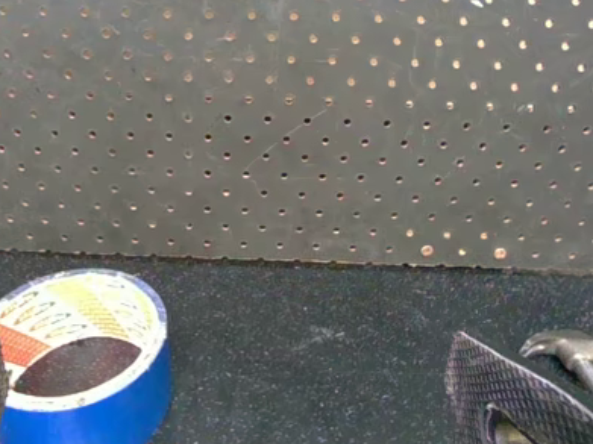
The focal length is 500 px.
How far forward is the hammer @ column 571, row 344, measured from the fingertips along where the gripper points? 13.1 cm
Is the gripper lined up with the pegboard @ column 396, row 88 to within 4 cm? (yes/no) no
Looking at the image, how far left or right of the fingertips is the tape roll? 8.8 cm left
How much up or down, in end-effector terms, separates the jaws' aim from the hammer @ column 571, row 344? 13.2 cm down
